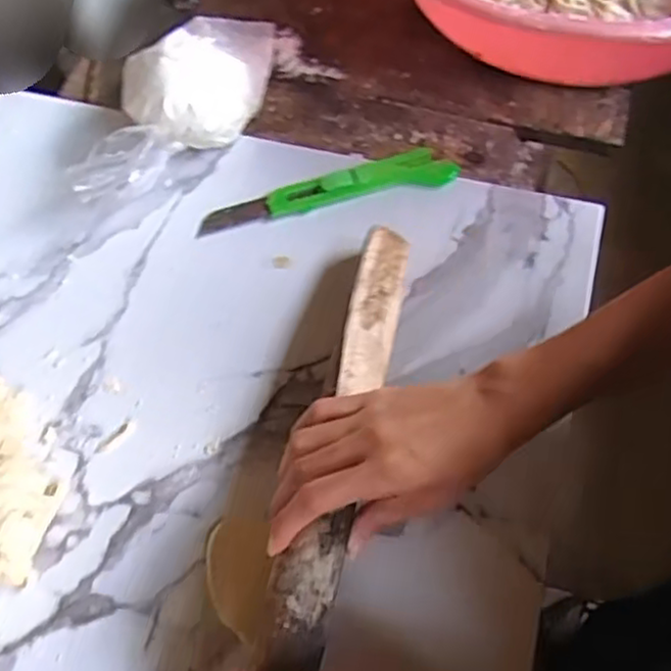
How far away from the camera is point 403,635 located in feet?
1.354

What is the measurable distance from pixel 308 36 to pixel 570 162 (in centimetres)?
25.4

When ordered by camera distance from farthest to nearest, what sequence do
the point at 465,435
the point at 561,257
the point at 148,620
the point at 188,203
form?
the point at 188,203 → the point at 561,257 → the point at 148,620 → the point at 465,435

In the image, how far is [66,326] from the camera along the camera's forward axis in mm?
522

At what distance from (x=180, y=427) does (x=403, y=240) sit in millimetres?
195

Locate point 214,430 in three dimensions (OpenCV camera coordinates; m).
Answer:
(-0.075, 0.060, 0.478)

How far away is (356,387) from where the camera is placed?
439 millimetres

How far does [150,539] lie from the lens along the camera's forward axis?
45.4 cm

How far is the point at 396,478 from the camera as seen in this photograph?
1.205 ft

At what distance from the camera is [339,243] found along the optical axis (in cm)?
52.3

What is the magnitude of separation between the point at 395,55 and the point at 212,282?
259 millimetres

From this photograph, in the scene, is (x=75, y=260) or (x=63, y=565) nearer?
(x=63, y=565)

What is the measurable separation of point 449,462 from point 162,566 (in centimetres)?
18.7

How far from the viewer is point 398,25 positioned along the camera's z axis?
623 mm

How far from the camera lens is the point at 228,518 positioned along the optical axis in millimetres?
452

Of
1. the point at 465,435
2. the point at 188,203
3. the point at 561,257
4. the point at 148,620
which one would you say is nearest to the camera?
the point at 465,435

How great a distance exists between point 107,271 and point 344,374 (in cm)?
20.6

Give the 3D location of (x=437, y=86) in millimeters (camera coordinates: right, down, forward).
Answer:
(87, -211, 600)

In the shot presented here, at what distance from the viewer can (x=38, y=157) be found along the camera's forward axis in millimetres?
593

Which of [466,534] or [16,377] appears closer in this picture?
[466,534]

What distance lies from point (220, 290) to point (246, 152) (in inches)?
4.93

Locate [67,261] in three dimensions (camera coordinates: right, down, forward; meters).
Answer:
(-0.189, -0.053, 0.546)

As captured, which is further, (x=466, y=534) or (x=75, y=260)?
(x=75, y=260)
